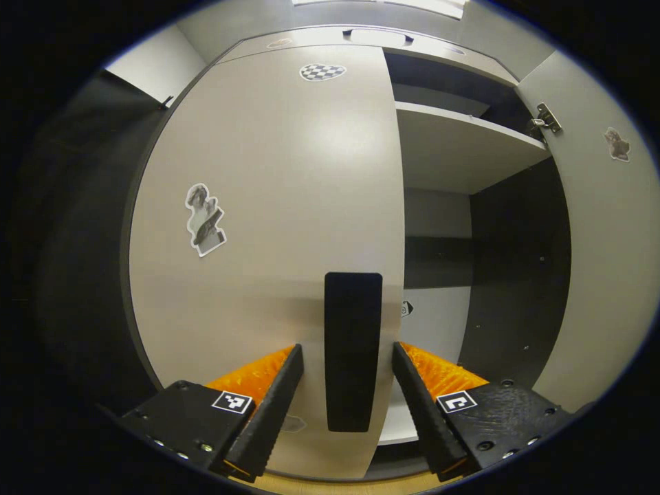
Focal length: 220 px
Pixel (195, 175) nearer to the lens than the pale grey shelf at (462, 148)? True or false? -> true
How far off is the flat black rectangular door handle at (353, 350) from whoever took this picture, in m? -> 0.10 metres
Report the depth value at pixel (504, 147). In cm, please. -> 18 centimetres
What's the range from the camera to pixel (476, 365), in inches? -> 13 inches
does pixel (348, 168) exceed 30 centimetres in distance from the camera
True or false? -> false
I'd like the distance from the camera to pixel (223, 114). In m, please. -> 0.15 metres
